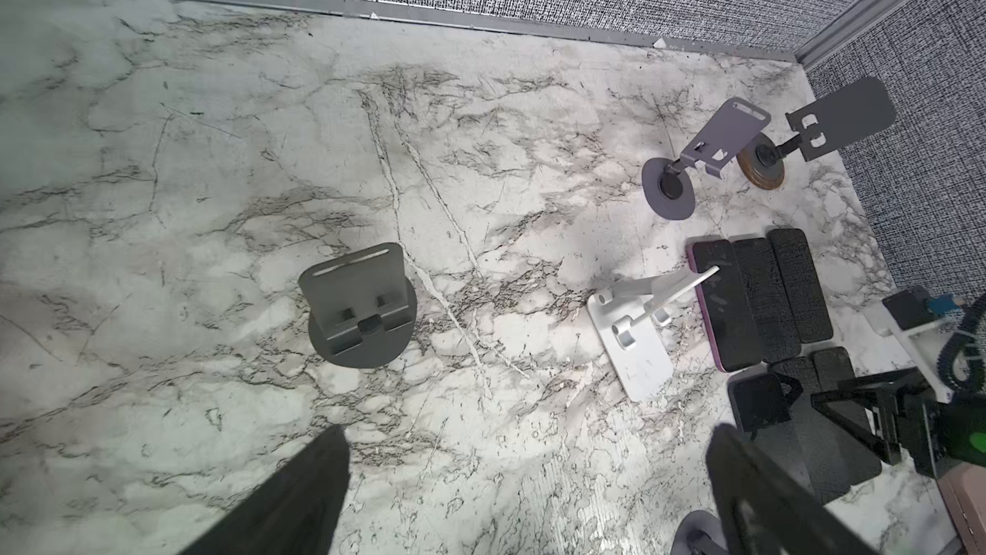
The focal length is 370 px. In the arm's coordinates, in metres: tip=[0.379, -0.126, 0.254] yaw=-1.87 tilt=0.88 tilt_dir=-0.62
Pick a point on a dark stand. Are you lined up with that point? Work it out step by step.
Dark stand: pixel (360, 308)
Spot straight below the gripper: (419, 402)
Error right in the image ≈ -0.051 m
Error up in the image ≈ 0.057 m
Image right, in the arm's axes = (cos(yaw), sin(yaw)) = (cos(-1.87), sin(-1.87)) = (-0.295, -0.956)
Image up, in the arm's axes = (-sin(yaw), cos(yaw)) = (0.956, -0.295)
Move = error right × image right + error up × image up = -0.051 × (-0.295, -0.956) + 0.057 × (0.956, -0.295) = (0.070, 0.032) m
New position = tip + move = (0.379, -0.126) + (0.070, 0.032) = (0.449, -0.094) m
Distance to move = √(0.070² + 0.032²) = 0.077 m
Lined up (within 0.02 m)? 0.077 ≥ 0.02, so no
